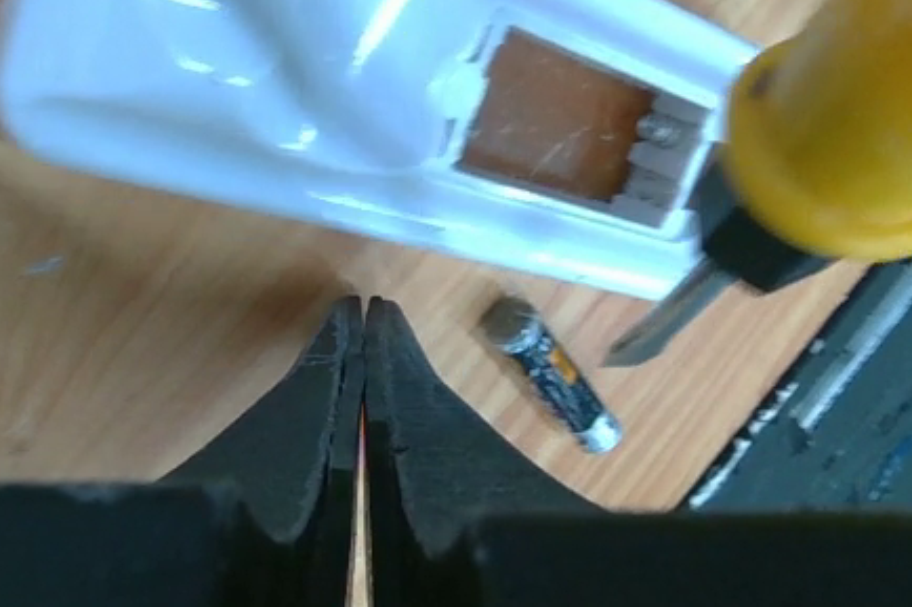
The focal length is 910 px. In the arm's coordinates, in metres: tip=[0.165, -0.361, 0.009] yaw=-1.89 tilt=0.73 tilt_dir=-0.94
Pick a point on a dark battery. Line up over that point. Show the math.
Dark battery: at (517, 330)
Where the gripper would land: (352, 307)
Offset right in the picture ≈ 0.031 m
Offset up in the picture ≈ -0.009 m
Picture right, in the arm's axes = (cos(yaw), sin(yaw)) = (cos(-1.89), sin(-1.89)) = (-0.314, -0.949)
Picture up, in the arm's axes = (-sin(yaw), cos(yaw)) = (0.949, -0.314)
Move = offset right × picture right + offset up × picture up = 0.031 × (-0.314, -0.949) + (-0.009) × (0.949, -0.314) = (-0.018, -0.027) m
Target = tip + move = (0.165, -0.361) + (-0.018, -0.027) = (0.147, -0.388) m
Distance to move = √((-0.018)² + (-0.027)²) = 0.032 m
Already lined up (within 0.02 m)? 0.032 ≥ 0.02, so no
